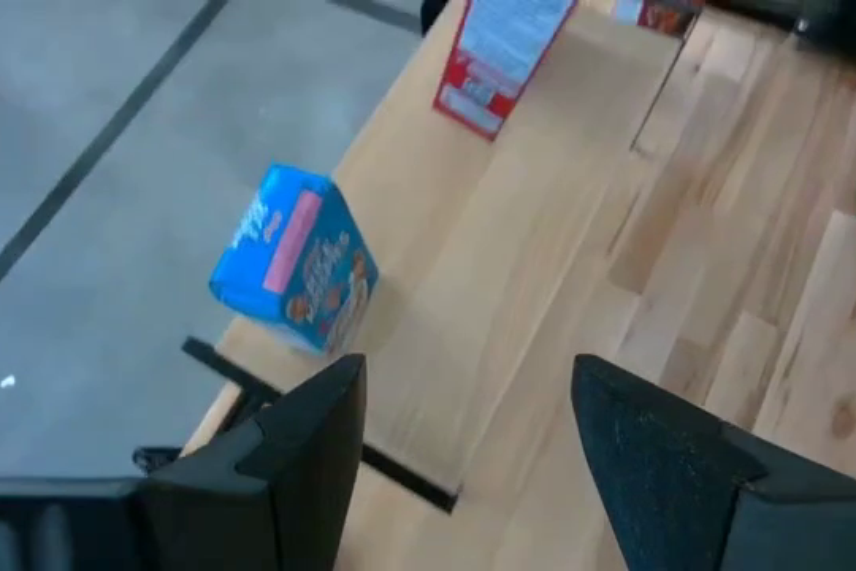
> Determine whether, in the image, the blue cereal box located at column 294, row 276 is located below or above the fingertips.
above
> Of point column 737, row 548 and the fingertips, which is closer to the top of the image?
the fingertips
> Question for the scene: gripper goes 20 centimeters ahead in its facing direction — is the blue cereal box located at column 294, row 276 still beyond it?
no
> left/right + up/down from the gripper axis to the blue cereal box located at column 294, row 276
left: 7.6 centimeters / down: 2.4 centimeters
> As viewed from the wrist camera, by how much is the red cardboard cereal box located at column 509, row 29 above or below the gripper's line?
up: 8.7 centimeters
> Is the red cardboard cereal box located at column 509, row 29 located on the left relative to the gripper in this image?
no
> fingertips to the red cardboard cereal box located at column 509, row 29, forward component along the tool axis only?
about 15.8 centimeters
